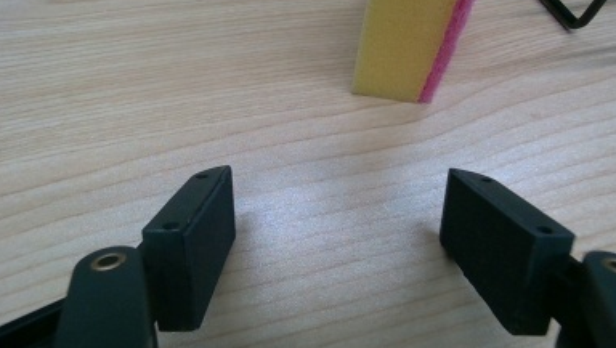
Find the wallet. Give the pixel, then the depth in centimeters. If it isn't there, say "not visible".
not visible
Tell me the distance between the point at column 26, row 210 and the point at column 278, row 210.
8.1 centimetres
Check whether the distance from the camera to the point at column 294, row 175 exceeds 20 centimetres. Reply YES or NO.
NO
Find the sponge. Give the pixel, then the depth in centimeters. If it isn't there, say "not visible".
column 414, row 34, 11.0 centimetres
